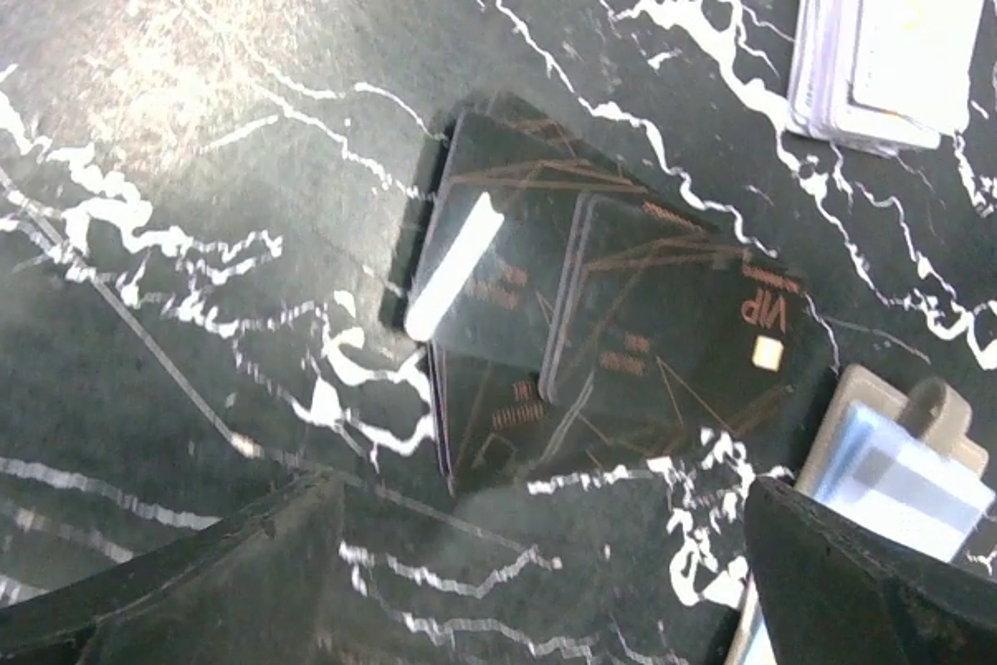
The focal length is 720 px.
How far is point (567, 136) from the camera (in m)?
0.183
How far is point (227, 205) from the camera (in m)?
0.148
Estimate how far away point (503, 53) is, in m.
0.172
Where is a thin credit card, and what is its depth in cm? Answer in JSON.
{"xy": [688, 348], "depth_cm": 20.7}
